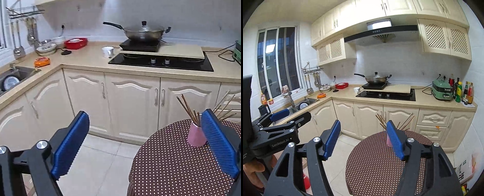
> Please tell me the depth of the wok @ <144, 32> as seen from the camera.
Roughly 104 centimeters.
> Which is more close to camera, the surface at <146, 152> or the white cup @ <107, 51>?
The surface at <146, 152>.
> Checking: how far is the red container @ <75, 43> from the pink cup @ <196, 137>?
Roughly 140 centimeters.
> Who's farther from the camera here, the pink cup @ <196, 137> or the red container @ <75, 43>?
The red container.
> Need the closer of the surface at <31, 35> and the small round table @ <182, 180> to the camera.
The small round table @ <182, 180>.
